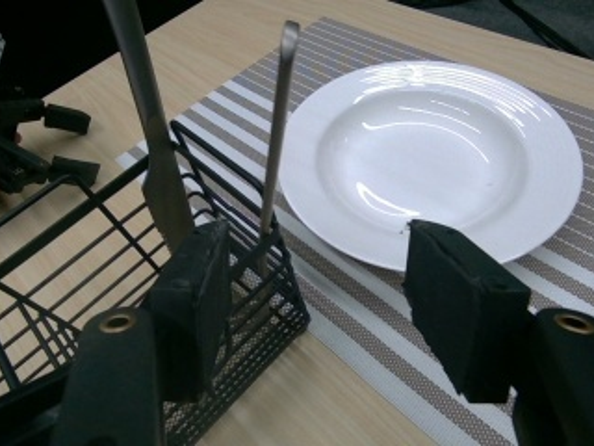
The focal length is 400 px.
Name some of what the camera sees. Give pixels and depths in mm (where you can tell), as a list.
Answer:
- white plate (437, 155): 329 mm
- black wire cutlery basket (77, 270)

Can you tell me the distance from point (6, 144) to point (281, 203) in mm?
230

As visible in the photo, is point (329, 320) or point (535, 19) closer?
point (329, 320)

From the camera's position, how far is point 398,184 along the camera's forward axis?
317 millimetres

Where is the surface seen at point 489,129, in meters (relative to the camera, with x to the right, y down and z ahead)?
(0.152, -0.074, 0.323)

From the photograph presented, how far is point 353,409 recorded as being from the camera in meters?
0.236

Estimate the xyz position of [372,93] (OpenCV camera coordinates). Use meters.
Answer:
(0.065, -0.112, 0.351)

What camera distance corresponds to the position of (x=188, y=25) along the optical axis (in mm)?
519

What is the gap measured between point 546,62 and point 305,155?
264mm

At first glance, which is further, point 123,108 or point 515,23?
point 515,23

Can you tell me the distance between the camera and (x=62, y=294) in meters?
0.303

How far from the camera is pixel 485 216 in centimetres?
28.0

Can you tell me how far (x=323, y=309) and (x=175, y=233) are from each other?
0.383 ft

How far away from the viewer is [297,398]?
243mm

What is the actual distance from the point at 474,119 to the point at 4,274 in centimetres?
33.2

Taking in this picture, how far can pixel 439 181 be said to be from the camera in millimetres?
315

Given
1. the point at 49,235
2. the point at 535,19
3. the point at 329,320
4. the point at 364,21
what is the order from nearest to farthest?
1. the point at 49,235
2. the point at 329,320
3. the point at 364,21
4. the point at 535,19

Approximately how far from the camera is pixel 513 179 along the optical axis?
29.3 centimetres
